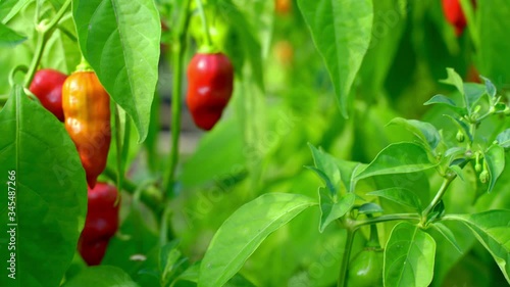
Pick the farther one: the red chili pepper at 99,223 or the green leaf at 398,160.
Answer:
the red chili pepper
